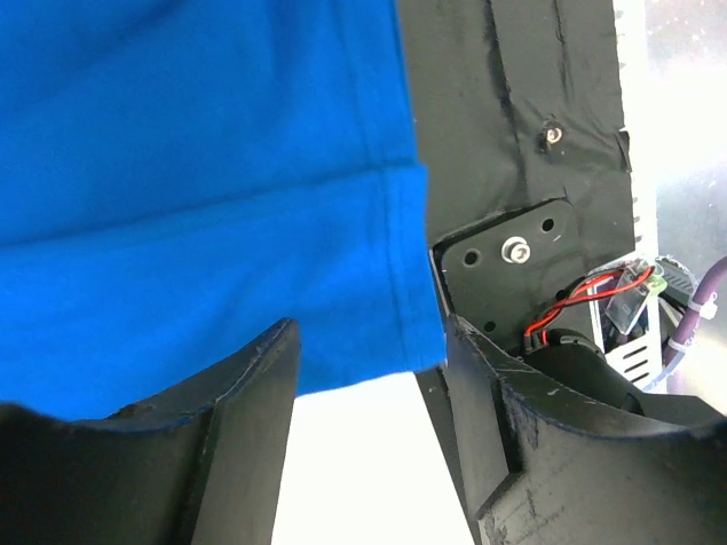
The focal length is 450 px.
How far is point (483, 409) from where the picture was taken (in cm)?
9.9

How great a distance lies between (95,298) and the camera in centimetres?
17.7

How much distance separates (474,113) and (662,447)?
17.0 centimetres

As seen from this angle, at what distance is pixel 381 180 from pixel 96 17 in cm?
11.2

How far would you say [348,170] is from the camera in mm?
181

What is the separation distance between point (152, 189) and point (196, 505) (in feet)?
0.442

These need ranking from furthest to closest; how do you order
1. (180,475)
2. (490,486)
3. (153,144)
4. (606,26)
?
(606,26)
(153,144)
(490,486)
(180,475)

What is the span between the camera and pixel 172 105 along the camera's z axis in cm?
16.1

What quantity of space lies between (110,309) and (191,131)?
0.261ft

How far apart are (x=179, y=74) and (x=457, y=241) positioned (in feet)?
0.436

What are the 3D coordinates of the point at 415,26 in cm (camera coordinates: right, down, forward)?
(2.0, -9.5, 17.1)

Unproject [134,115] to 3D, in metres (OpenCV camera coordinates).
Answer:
(-0.082, -0.056, 0.160)

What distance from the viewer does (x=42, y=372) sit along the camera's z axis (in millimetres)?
187

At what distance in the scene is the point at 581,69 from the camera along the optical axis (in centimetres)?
18.8

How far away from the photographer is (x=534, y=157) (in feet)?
0.655

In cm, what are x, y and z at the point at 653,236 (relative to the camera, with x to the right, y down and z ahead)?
(15.3, -1.9, 23.2)

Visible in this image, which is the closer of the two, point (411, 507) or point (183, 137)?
point (183, 137)

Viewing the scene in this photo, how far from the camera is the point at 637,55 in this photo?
0.637ft

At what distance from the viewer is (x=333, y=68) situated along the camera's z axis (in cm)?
16.6

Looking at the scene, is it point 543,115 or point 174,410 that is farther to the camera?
point 543,115

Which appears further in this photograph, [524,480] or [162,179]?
[162,179]

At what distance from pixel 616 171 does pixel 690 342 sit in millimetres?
133

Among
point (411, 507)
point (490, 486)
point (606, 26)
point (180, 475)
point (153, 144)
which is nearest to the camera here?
point (180, 475)
